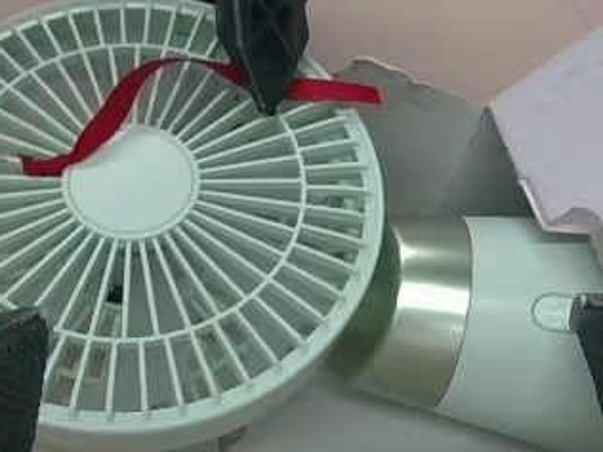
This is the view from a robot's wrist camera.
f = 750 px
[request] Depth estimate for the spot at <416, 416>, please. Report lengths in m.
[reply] Around 0.261 m.
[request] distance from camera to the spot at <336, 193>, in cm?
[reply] Maybe 22.6 cm.
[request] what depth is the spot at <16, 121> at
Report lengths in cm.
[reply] Around 22.8 cm.
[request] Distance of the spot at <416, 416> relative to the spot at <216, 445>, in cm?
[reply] Around 7.1 cm.
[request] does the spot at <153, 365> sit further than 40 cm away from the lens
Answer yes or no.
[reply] No
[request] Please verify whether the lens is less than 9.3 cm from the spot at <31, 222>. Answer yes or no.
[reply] No
